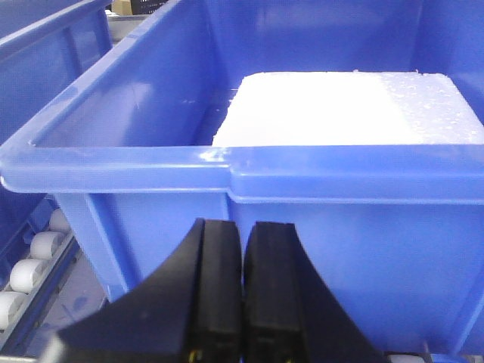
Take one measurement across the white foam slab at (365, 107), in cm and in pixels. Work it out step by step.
Actual span ≈ 24.2 cm
Endpoints: (227, 109), (469, 107)
Apparent span = √((469 - 227)² + (109 - 107)²) = 242 px
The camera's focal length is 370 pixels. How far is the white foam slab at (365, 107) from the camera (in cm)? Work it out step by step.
Distance = focal length · actual span / apparent span = 370 · 24.2 / 242 = 37.0 cm
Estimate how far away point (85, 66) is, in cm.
51.8
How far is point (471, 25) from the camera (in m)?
0.405
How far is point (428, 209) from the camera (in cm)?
17.2
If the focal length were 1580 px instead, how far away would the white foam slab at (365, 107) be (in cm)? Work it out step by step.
Distance = focal length · actual span / apparent span = 1580 · 24.2 / 242 = 158.0 cm
